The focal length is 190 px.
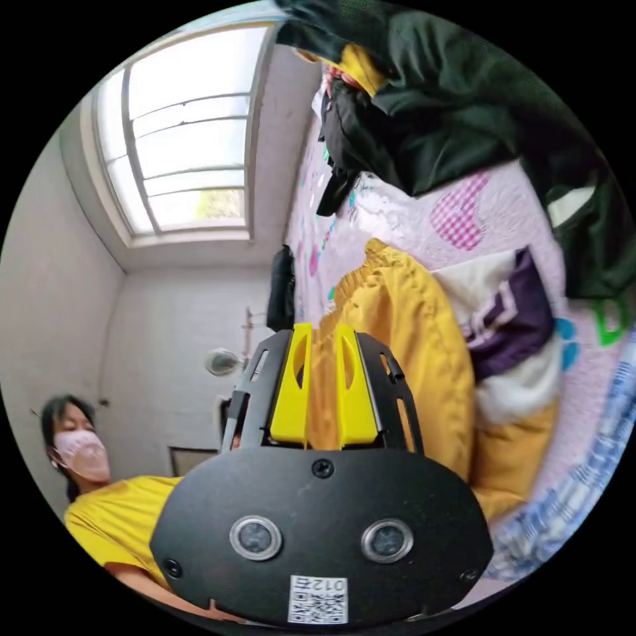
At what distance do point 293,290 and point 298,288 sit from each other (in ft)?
0.411

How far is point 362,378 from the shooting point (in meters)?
0.081

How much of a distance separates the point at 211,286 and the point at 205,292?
110mm

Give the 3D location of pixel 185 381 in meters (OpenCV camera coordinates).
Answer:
(-1.517, 0.626, 1.717)

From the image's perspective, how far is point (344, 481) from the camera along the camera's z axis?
40 mm

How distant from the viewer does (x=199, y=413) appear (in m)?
1.656

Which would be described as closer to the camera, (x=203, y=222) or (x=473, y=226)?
(x=473, y=226)

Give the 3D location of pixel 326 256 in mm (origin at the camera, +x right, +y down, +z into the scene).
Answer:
(20, -216, 567)

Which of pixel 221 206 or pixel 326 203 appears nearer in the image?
pixel 326 203

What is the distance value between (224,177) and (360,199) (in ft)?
6.169

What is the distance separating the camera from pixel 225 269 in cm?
225.6

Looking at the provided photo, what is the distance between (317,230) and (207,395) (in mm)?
1987

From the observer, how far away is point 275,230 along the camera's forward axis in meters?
1.919

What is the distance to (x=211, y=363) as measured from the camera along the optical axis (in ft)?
3.793

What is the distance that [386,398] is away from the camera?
7.2cm

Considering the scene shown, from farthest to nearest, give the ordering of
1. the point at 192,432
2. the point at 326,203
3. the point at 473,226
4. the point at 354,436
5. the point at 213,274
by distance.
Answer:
the point at 213,274
the point at 192,432
the point at 326,203
the point at 473,226
the point at 354,436

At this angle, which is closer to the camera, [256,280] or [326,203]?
[326,203]

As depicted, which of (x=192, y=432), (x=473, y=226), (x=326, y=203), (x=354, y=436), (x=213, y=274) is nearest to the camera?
(x=354, y=436)

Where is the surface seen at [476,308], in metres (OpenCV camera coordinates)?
(0.131, -0.014, 0.124)

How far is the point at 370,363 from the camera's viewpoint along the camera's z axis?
88 mm

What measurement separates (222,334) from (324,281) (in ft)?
6.069

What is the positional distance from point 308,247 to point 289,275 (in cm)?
38.7

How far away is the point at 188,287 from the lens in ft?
6.680
